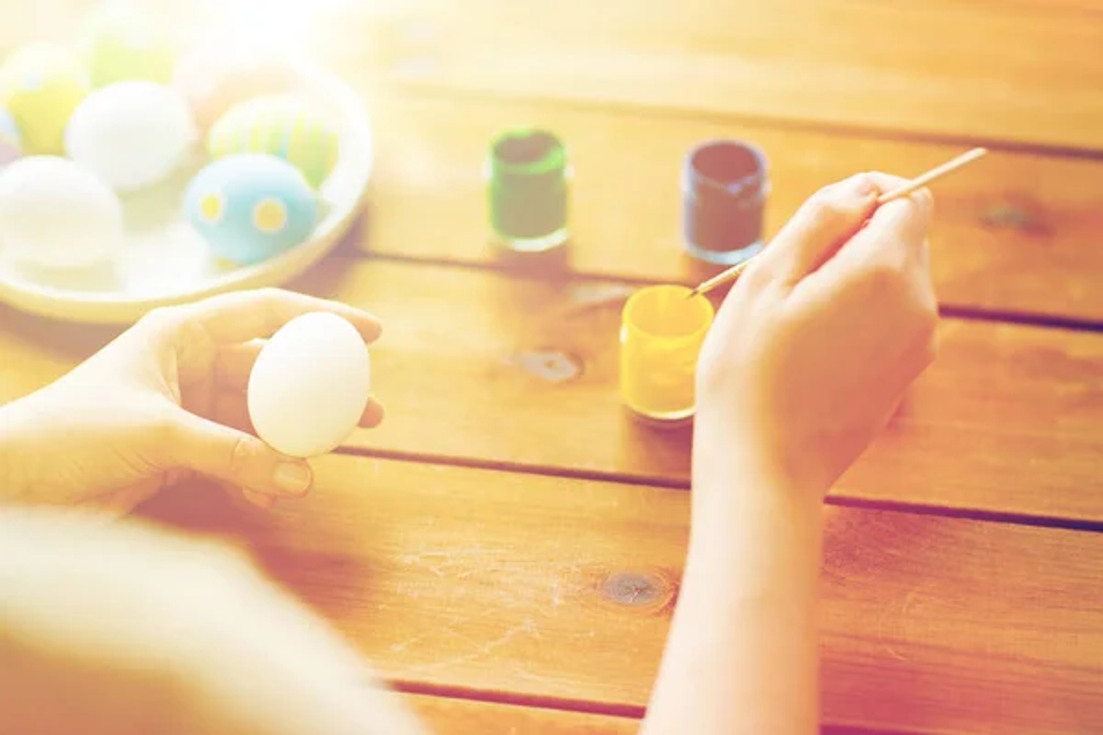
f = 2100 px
| true length of the yellow paint jar at column 662, row 350 | 0.053 m |
| true width of the egg on plate at column 250, row 206 | 0.046 m |
| the yellow paint jar at column 662, row 350 - width | 0.030 m |
